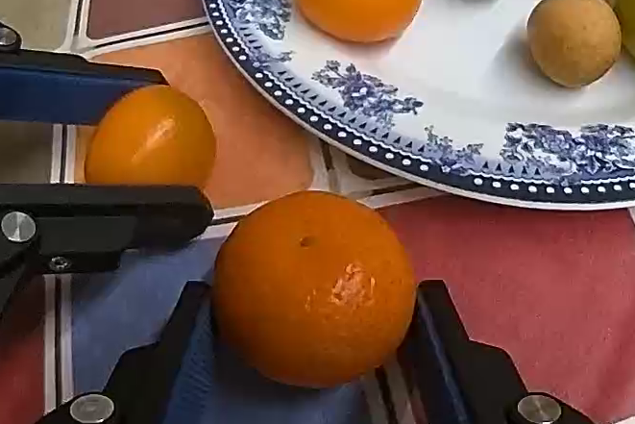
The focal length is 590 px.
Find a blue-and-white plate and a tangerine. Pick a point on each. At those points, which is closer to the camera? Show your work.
Blue-and-white plate: at (451, 107), depth: about 15.1 cm
Tangerine: at (312, 276), depth: about 10.1 cm
Compare the depths: 10.1 < 15.1
Closer to the camera: tangerine
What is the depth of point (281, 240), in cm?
10.6
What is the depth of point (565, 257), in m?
0.132
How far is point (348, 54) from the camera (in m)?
0.166
